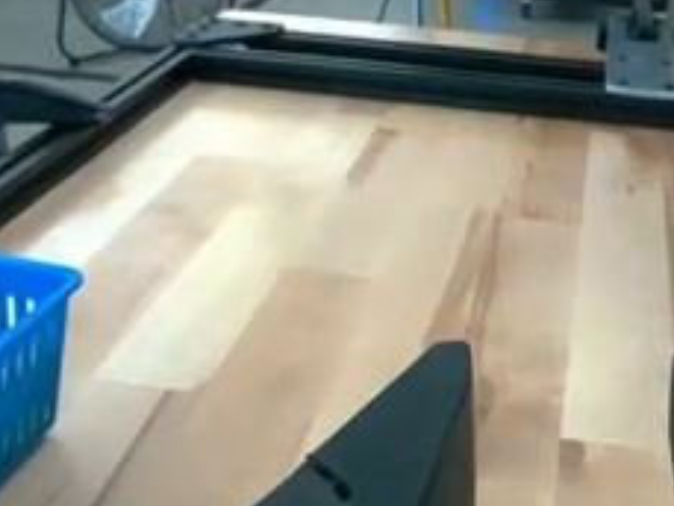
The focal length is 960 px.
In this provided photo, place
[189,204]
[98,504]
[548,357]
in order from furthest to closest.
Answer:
1. [189,204]
2. [548,357]
3. [98,504]

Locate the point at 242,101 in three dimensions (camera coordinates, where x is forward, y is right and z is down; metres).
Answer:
(0.627, -0.058, -0.098)

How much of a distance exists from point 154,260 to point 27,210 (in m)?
0.086

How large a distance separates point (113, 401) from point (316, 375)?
0.072 meters

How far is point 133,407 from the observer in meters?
0.358

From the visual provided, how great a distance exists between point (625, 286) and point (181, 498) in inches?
8.51

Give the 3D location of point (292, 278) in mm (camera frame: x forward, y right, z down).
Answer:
(436, -18, 11)

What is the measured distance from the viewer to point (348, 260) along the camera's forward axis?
448 mm

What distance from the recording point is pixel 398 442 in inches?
3.16

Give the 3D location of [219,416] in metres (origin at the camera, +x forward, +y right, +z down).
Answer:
(0.351, -0.040, 0.058)

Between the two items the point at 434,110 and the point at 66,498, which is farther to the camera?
the point at 434,110

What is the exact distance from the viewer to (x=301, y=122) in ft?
1.958

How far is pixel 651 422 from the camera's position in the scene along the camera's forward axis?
13.32 inches

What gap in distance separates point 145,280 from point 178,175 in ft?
0.363

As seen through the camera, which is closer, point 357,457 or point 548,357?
point 357,457

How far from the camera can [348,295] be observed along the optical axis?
42.2 cm

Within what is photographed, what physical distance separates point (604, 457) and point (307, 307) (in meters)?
0.146

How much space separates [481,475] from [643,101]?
1.148 ft

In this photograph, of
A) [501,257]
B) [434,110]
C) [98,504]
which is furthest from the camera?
[434,110]

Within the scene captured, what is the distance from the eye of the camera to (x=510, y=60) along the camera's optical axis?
0.649 metres

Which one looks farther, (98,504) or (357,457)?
(98,504)

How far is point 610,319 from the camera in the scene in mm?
399

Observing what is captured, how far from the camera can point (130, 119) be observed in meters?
0.588
